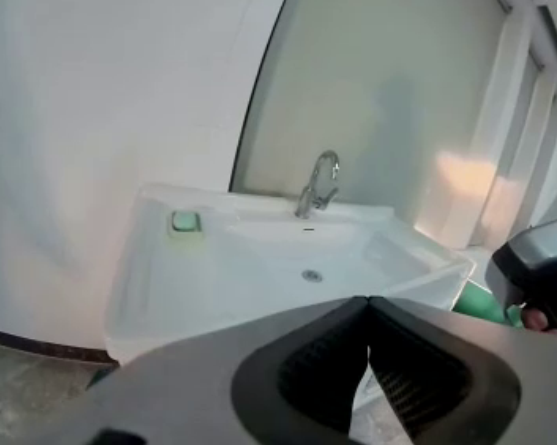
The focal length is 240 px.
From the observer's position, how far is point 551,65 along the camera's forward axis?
97.7cm

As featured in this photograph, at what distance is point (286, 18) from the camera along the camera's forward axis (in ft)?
2.312

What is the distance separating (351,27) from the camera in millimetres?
754

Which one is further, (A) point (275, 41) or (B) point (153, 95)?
(A) point (275, 41)

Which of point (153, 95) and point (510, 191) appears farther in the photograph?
point (510, 191)

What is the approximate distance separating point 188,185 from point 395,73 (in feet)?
3.291

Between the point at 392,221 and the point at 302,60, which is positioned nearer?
the point at 302,60

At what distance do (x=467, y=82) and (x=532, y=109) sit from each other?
1.327 m

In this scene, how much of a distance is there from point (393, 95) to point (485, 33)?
1017 mm

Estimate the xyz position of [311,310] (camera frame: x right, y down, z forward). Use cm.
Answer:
(1.2, 3.7, 10.0)

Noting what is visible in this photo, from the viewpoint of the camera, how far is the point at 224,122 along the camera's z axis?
0.702m

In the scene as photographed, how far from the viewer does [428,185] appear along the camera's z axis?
4.108 ft

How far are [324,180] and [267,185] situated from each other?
243mm

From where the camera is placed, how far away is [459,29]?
2.698 feet

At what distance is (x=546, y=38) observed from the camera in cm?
76.7

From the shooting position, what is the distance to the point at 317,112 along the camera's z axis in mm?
896

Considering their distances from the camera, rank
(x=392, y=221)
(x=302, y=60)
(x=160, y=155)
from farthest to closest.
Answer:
(x=392, y=221), (x=302, y=60), (x=160, y=155)

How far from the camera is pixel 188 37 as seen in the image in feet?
1.860

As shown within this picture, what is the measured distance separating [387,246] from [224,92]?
0.767m

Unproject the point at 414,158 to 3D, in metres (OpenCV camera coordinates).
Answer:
(0.736, -0.348, 1.129)

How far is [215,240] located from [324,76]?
2.380 feet

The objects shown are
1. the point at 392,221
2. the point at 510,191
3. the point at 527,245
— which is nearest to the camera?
the point at 527,245

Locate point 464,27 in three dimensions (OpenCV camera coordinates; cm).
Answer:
(102.7, -117.8, 82.0)
